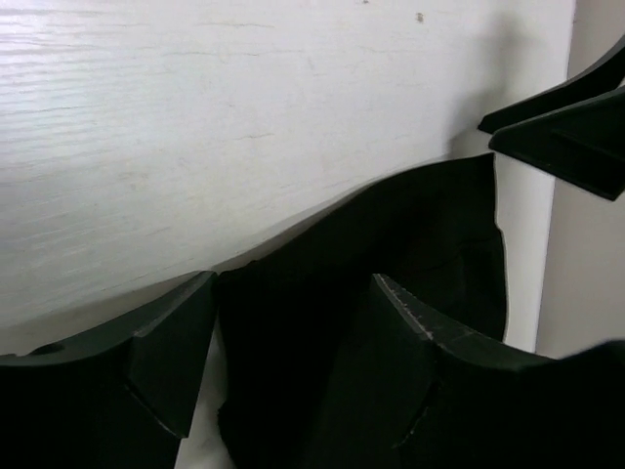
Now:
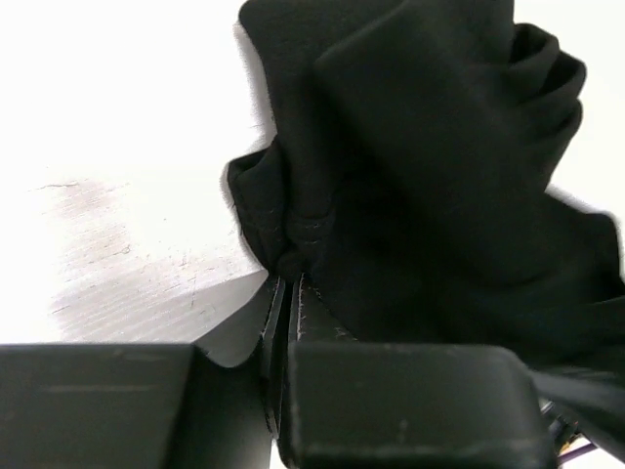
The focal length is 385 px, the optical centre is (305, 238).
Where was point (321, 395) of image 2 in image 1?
on the gripper
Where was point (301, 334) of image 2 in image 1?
on the gripper
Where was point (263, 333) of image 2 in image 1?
on the gripper
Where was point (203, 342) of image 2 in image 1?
on the gripper
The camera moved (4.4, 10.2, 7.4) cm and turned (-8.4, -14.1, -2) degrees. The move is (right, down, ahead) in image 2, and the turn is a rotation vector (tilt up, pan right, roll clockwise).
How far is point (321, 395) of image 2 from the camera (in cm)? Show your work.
Same point in image 1: it moves with the camera, so can't triangulate
Depth ≈ 3.1 cm
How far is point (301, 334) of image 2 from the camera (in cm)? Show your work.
Same point in image 1: it moves with the camera, so can't triangulate
Depth ≈ 8.4 cm
